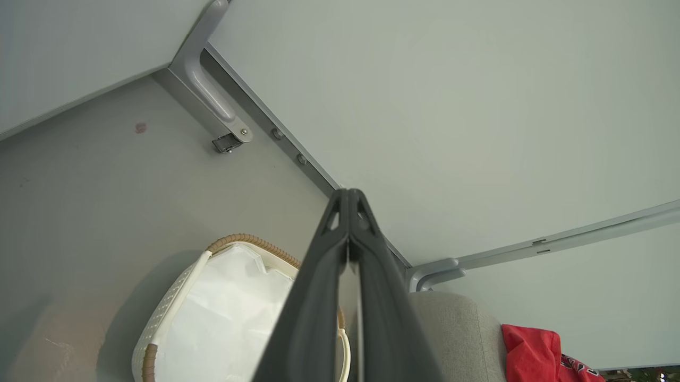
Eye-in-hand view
1. From the viewpoint of this shot, is the spot at 514,99 under 1000mm away? Format: JSON
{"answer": true}
2. How far into the scene is the spot at 264,77, counting from the camera? [mm] A rough figure will do. Format: JSON
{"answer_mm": 614}
3. Check whether the distance from the camera to the spot at 235,353 is below 200mm. Format: JSON
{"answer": false}
4. What depth would a depth sensor at the camera report for the spot at 207,31? [mm] A rough figure will do. Format: JSON
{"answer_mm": 447}
5. what depth is the spot at 608,70 at
[mm] A rough figure will do. Format: JSON
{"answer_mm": 442}
